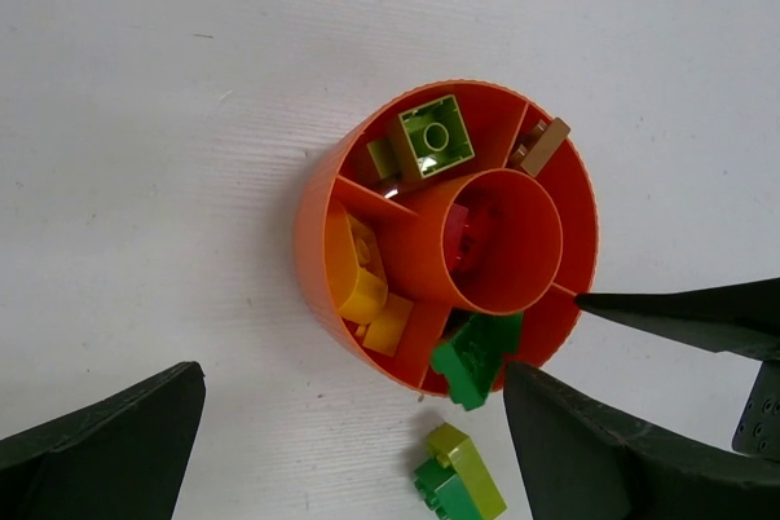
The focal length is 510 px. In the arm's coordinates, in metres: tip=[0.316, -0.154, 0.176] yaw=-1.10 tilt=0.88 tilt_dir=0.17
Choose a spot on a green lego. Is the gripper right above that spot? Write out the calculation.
Green lego: at (427, 135)
Spot straight below the gripper: (267, 328)
Offset right in the image: about 0.066 m
Offset up in the image: about 0.097 m
Image right, in the arm's axes = (cos(yaw), sin(yaw)) = (cos(-1.10), sin(-1.10)) = (0.454, -0.891)
Image up, in the arm's axes = (-sin(yaw), cos(yaw)) = (0.891, 0.454)
Move = offset right * image right + offset up * image up = 0.066 * (0.454, -0.891) + 0.097 * (0.891, 0.454) = (0.116, -0.015) m
New position = tip + move = (0.316, -0.154) + (0.116, -0.015) = (0.432, -0.169) m
Distance to move = sqrt(0.116^2 + (-0.015)^2) = 0.117 m
Lined up (within 0.02 m)? 0.117 >= 0.02, so no
